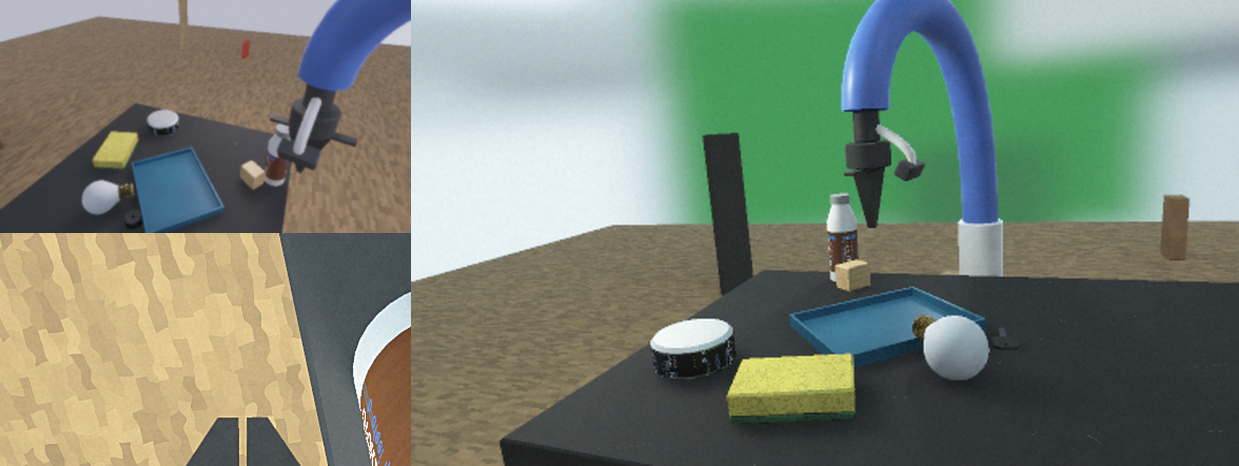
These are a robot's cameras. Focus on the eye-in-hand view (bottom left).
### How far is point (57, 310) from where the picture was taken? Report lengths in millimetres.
Roughly 1044 millimetres

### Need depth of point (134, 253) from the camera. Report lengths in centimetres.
Roughly 99.1 centimetres

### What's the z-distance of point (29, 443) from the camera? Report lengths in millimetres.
Roughly 1168 millimetres

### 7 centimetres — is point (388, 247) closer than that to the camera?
No

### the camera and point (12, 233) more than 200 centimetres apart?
No

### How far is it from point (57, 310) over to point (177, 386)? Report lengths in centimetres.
Roughly 21.4 centimetres

